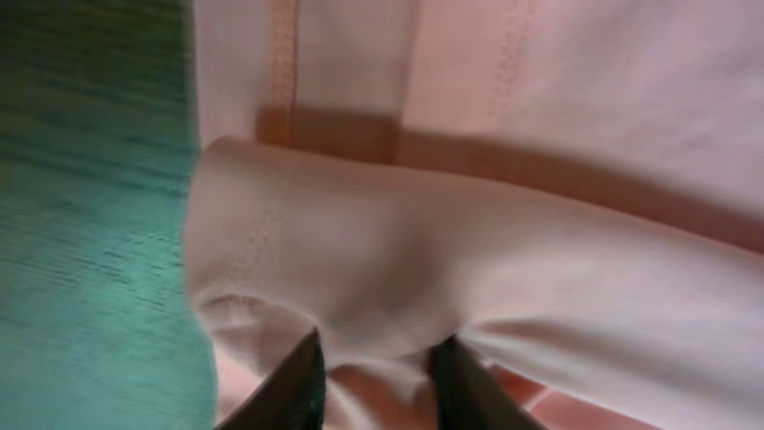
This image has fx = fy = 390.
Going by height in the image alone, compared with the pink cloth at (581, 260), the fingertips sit lower.
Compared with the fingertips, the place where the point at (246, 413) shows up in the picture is lower.
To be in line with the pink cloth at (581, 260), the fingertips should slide 4 cm to the right.
